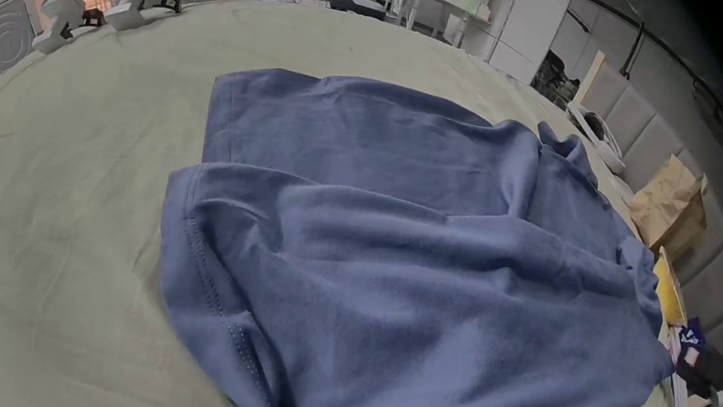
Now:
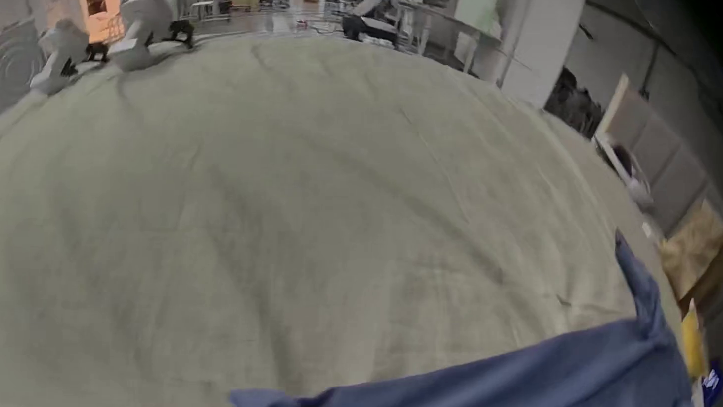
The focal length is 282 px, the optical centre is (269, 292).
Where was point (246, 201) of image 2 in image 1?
[212, 84]
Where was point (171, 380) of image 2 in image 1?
[147, 159]
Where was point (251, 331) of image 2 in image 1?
[206, 134]
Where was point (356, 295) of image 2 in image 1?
[283, 120]
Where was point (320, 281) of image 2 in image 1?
[258, 114]
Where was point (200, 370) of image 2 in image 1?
[168, 152]
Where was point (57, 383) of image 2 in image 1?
[61, 180]
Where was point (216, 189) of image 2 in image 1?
[192, 81]
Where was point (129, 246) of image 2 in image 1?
[127, 109]
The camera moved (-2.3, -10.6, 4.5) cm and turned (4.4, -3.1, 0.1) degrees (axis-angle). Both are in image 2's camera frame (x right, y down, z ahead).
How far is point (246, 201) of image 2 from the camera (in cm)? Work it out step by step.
In image 1: (212, 84)
Lens distortion: too large to triangulate
Depth ≈ 16.5 cm
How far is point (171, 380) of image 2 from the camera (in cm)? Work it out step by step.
In image 1: (147, 159)
Lens distortion: too large to triangulate
Depth ≈ 11.2 cm
